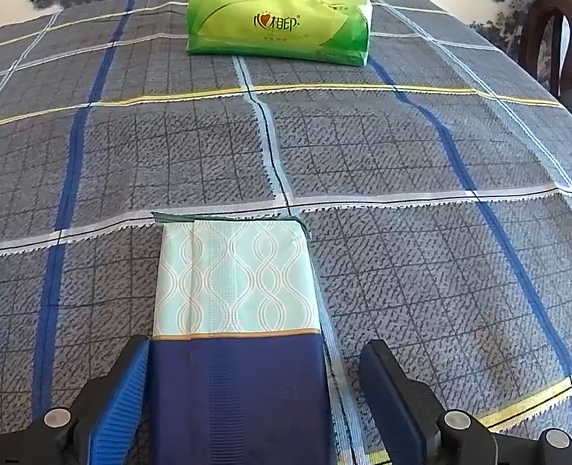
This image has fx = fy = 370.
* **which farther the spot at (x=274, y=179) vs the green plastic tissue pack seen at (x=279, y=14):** The green plastic tissue pack seen at (x=279, y=14).
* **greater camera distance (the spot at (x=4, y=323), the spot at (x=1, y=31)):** The spot at (x=1, y=31).
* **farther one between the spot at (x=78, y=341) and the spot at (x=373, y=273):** The spot at (x=373, y=273).
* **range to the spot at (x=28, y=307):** 12.2 centimetres.
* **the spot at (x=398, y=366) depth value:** 9.5 centimetres.
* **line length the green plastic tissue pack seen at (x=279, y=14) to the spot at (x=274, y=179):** 13.7 centimetres.
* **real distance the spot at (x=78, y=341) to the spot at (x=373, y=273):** 11.7 centimetres.
